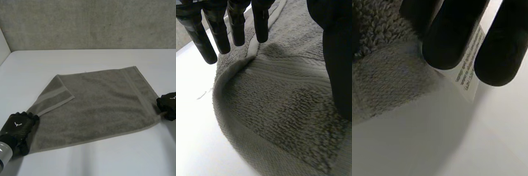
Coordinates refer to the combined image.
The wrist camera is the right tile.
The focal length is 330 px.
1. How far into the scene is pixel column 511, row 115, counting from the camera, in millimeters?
175 mm
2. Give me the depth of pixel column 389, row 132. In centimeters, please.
13.2 cm
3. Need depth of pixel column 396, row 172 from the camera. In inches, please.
5.1 in
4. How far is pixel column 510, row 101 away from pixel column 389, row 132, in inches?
3.0 in
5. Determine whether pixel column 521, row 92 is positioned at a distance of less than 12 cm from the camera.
no
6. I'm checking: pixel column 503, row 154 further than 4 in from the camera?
yes
